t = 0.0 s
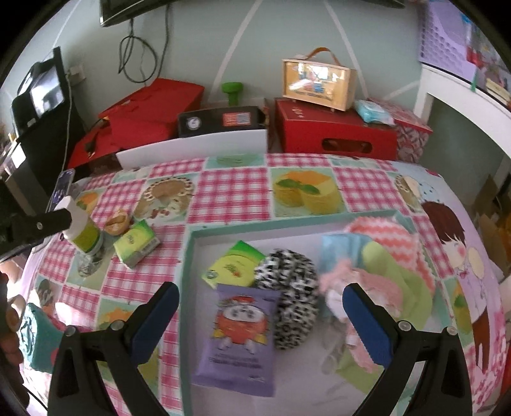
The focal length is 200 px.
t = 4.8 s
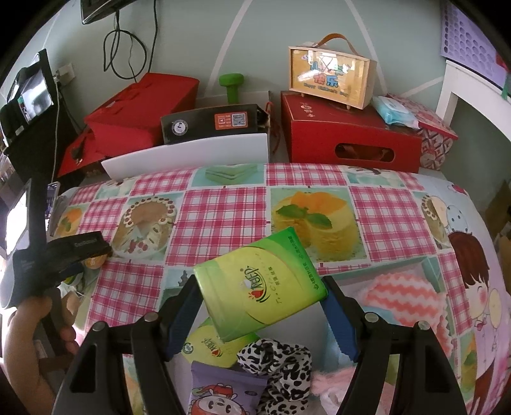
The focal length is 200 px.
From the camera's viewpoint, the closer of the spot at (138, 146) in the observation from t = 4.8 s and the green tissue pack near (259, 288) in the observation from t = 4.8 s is the green tissue pack near (259, 288) in the observation from t = 4.8 s.
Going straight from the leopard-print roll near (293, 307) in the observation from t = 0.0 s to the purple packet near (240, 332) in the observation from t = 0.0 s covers 5.0 centimetres.
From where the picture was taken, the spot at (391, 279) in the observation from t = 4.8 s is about 15.7 centimetres away.
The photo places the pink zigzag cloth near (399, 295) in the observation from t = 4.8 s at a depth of 14.8 centimetres.
